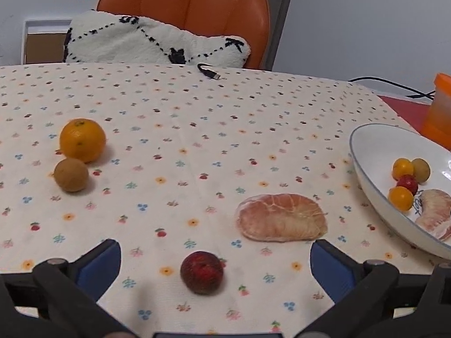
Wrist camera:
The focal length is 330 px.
[request] Could you tell me whether the dark red fruit at (201, 269) would fit into a gap 1 centimeter wide? (Y/N)
[reply] N
[request] Length of the straight line joining the plate at (377, 146) and the small orange at (82, 138), in cm? Roughly is fine. Reply in plain English.
[reply] It comes to 29 centimeters.
[request] distance camera the white blanket at (97, 37)
Measure in cm. Roughly is fine. Reply in plain English.
[reply] 70 centimeters.
[request] Judging from the image, how far is the white blanket at (97, 37) from the dark red fruit at (201, 269), in cm? Roughly is fine. Reply in plain English.
[reply] My estimate is 69 centimeters.
